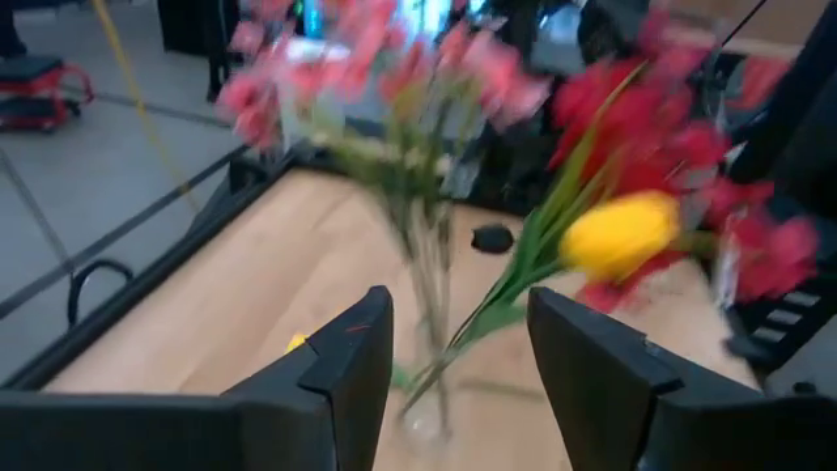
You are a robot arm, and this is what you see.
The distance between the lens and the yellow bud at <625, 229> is 18.1 cm.
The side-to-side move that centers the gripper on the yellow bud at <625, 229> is 7.7 cm to the right.
